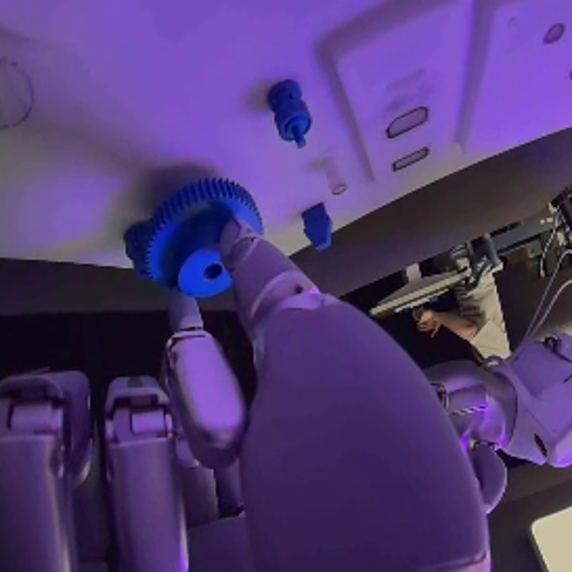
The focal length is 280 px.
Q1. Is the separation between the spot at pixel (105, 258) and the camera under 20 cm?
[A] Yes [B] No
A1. [A]

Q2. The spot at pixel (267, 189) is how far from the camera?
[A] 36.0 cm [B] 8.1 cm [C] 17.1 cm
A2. [C]

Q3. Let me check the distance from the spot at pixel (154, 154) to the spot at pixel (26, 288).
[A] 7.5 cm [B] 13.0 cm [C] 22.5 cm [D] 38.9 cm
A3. [B]

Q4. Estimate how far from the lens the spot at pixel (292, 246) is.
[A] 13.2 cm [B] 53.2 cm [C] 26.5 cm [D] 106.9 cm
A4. [C]

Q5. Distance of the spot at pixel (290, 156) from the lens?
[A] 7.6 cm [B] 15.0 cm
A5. [B]

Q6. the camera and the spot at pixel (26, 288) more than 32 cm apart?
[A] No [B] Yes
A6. [A]

